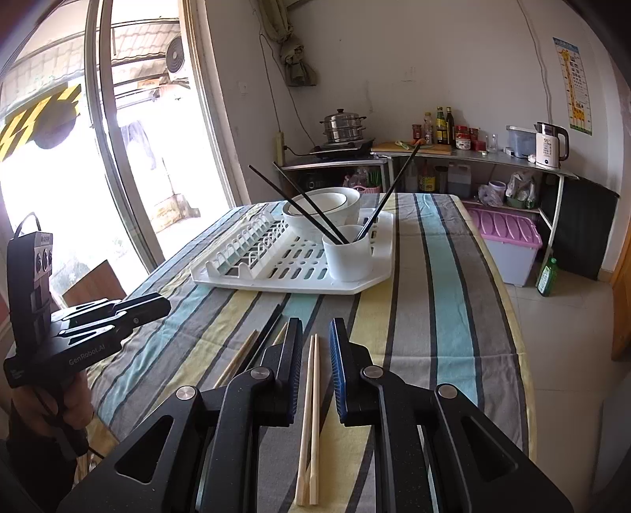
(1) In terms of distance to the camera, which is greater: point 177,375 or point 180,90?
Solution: point 180,90
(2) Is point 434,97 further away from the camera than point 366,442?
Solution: yes
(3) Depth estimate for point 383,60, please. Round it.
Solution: about 115 cm
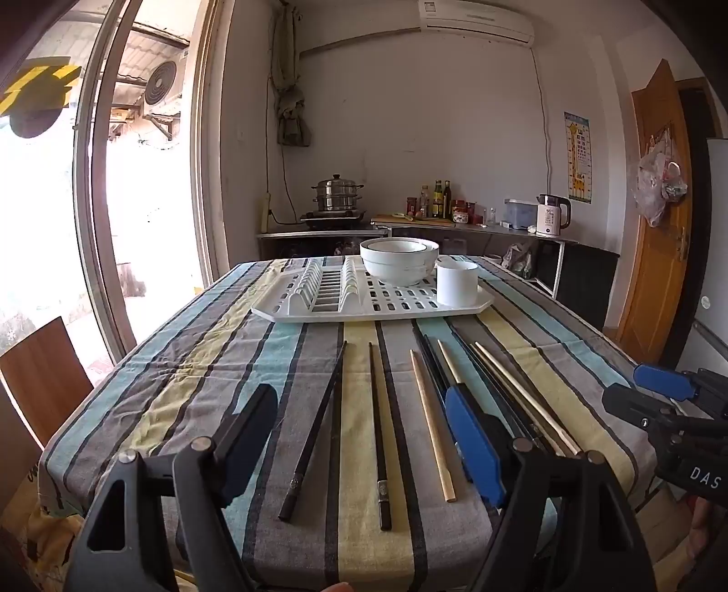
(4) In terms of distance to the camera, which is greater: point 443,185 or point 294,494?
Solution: point 443,185
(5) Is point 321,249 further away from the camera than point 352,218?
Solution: yes
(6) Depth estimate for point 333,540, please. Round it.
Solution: about 13 cm
